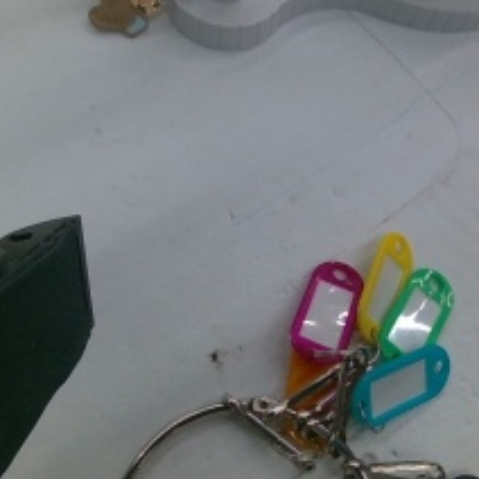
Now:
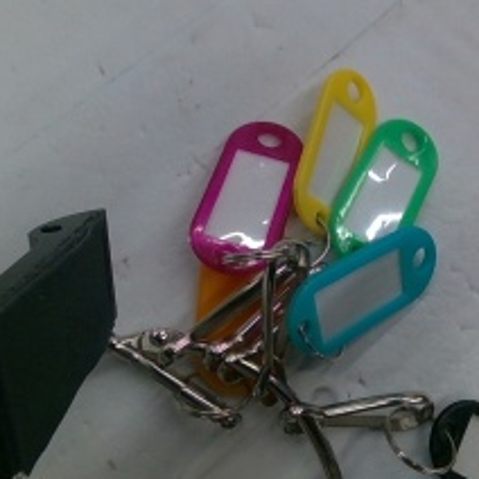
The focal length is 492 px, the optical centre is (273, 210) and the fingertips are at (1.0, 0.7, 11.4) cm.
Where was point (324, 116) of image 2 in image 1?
[380, 263]
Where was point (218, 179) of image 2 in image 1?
[307, 298]
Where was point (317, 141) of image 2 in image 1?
[375, 279]
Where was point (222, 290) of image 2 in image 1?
[306, 374]
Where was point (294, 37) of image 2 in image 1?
[359, 204]
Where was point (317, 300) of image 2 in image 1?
[371, 388]
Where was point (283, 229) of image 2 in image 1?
[350, 337]
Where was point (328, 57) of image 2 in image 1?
[381, 220]
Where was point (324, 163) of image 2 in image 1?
[377, 294]
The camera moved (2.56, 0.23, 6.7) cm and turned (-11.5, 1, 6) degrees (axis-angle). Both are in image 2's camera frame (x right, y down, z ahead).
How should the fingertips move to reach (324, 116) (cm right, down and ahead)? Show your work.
Match in image 1: (380, 263)
Lens distortion: small
Corrected for the turn = (380, 263) rotated by (11.5, -1, -6) degrees = (371, 153)
Disparity in x = 371 - 324 = 47 px
Pixels from centre = 371 - 273 = 98 px
Depth = (focal length · move right - pixels from centre · move ahead) / disparity = (492 · 2.56 - 98 · 6.7) / 47 = (1259.52 - 656.6) / 47 = 602.92 / 47 = 12.8 cm
Right of the camera = (x - centre x) · depth / focal length = (324 - 273) · 12.8 / 492 = 1.3 cm
Down from the camera = (y - centre y) · depth / focal length = (116 - 210) · 12.8 / 492 = -2.4 cm
Offset = (right, down, depth) - fingertips = (1.3, -2.4, 12.8) - (1.0, 0.7, 11.4) = (0.3, -3.1, 1.4) cm
Would closing now pinch that exact spot? no
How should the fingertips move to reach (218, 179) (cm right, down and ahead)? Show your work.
Match in image 1: (307, 298)
Lens distortion: small
Corrected for the turn = (307, 298) rotated by (11.5, -1, -6) degrees = (302, 195)
Disparity in x = 302 - 218 = 84 px
Pixels from centre = 302 - 273 = 29 px
Depth = (focal length · move right - pixels from centre · move ahead) / disparity = (492 · 2.56 - 29 · 6.7) / 84 = (1259.52 - 194.3) / 84 = 1065.22 / 84 = 12.7 cm
Right of the camera = (x - centre x) · depth / focal length = (218 - 273) · 12.7 / 492 = -1.4 cm
Down from the camera = (y - centre y) · depth / focal length = (179 - 210) · 12.7 / 492 = -0.8 cm
Offset = (right, down, depth) - fingertips = (-1.4, -0.8, 12.7) - (1.0, 0.7, 11.4) = (-2.4, -1.5, 1.3) cm
Would closing now pinch that exact spot? no
